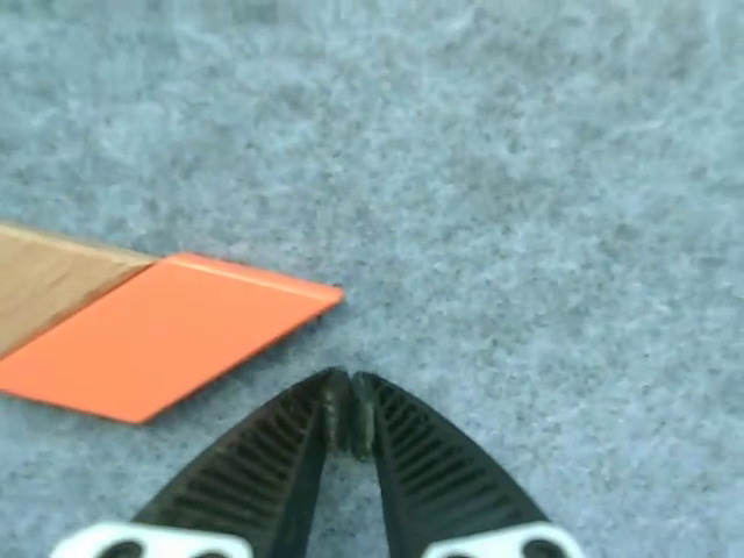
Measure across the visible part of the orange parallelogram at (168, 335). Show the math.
Actual size ≈ 3.4 cm
Edges: (149, 418), (187, 254)
Size in pixels = √((187 - 149)² + (418 - 254)²) = 168 px
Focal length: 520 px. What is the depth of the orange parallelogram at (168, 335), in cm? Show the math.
Depth = focal length · actual size / size in pixels = 520 · 3.4 / 168 = 10.5 cm
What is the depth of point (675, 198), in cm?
11.1
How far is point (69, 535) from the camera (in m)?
0.119
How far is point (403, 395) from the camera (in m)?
0.108
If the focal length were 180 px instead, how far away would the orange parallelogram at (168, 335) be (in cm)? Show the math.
Depth = focal length · actual size / size in pixels = 180 · 3.4 / 168 = 3.6 cm
